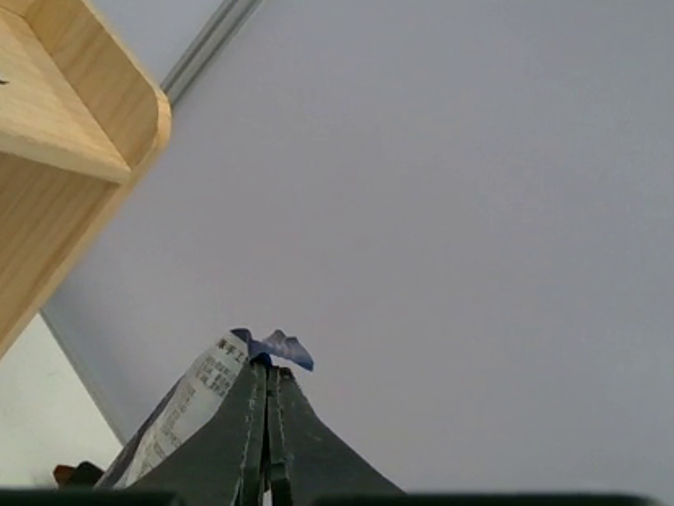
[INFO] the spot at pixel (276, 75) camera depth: 88.8 cm
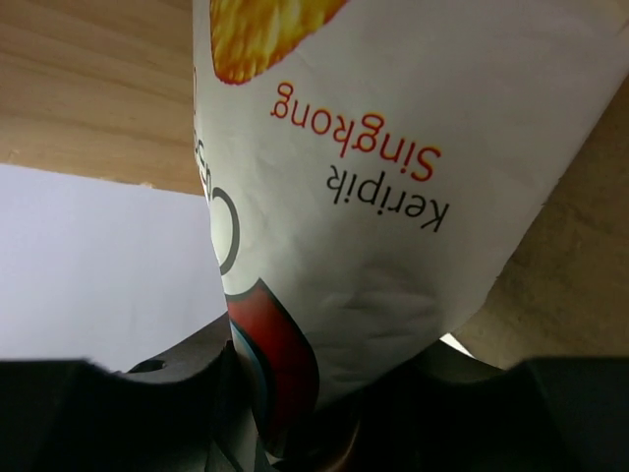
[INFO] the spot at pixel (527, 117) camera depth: 6.2 cm
